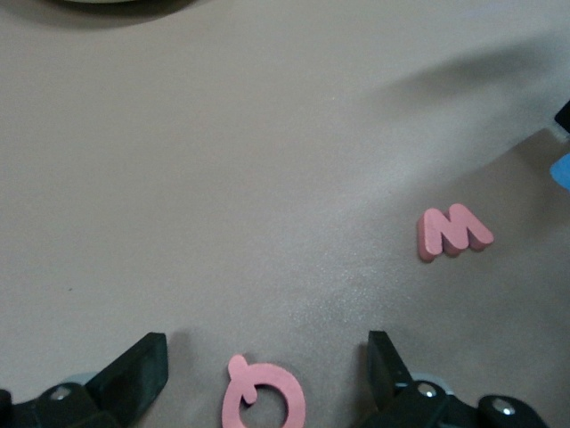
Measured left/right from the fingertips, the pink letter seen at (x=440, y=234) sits 0.085 m to the right.
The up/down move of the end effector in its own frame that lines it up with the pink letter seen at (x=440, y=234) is 0.054 m up.
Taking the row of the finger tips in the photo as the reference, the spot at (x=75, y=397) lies below it.
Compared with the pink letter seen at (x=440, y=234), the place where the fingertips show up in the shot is lower.
